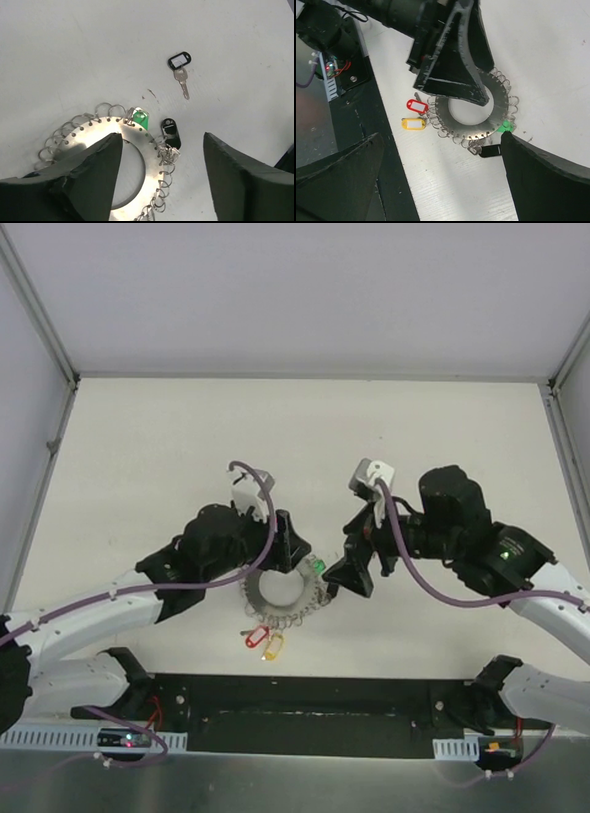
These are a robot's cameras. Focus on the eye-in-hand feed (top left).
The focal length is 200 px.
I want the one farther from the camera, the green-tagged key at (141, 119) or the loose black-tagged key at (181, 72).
the loose black-tagged key

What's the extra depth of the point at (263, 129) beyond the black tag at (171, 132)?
0.073 metres

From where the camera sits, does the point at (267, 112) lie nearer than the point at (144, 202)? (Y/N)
N

